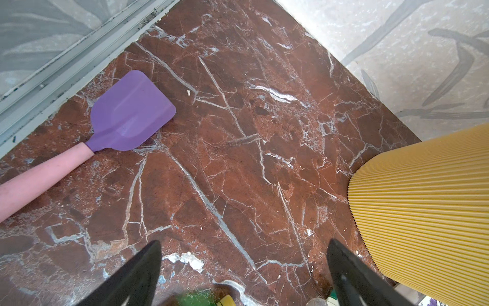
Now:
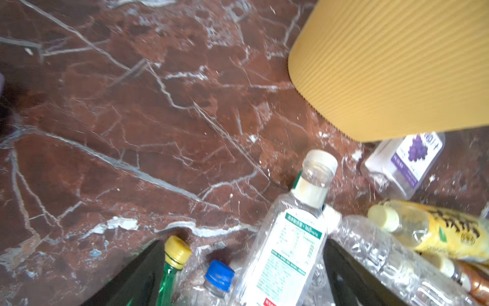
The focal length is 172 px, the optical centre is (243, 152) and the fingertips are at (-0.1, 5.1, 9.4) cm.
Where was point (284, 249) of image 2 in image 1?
out of view
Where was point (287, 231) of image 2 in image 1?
out of view
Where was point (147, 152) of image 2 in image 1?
[233, 206]
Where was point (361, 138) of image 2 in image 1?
[389, 274]
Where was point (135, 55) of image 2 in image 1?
[252, 128]
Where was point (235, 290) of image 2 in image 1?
out of view
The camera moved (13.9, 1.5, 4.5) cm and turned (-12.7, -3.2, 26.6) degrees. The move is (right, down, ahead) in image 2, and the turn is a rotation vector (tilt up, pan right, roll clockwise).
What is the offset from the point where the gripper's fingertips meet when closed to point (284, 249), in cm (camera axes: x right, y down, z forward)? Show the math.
Match in image 1: out of view, so can't triangulate
Depth ~ 17.6 cm
Right of the camera ~ 4.2 cm
Down from the camera ~ 9.3 cm
From the fingertips = (right, down, depth) - fingertips = (4.2, 9.3, 17.6) - (-0.1, 5.1, 9.4) = (4.3, 4.2, 8.2) cm
Would closing now pinch that exact spot? no
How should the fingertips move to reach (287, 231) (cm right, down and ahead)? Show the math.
Match in image 1: out of view, so can't triangulate
Depth ~ 18.5 cm
Right of the camera ~ 4.7 cm
Down from the camera ~ 8.0 cm
From the fingertips = (right, down, depth) - fingertips = (4.7, 8.0, 18.5) - (-0.1, 5.1, 9.4) = (4.8, 2.9, 9.1) cm
Would closing now pinch that exact spot? no
